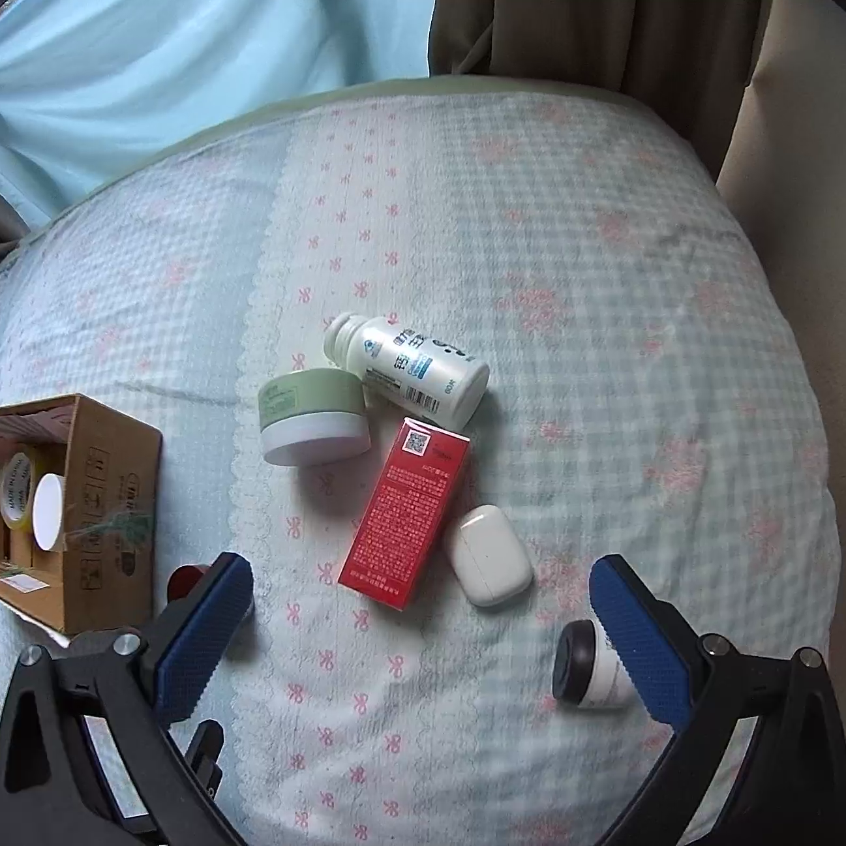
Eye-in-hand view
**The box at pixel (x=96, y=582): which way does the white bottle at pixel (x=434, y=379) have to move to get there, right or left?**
left

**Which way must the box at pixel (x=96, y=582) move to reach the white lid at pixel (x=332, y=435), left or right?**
right

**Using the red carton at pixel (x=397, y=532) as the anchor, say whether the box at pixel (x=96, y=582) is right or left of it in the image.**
left

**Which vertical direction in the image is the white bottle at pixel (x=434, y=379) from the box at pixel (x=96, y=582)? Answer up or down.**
up

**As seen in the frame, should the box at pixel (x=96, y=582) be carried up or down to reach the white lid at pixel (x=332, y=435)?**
up

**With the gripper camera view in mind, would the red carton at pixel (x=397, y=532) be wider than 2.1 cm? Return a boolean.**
True

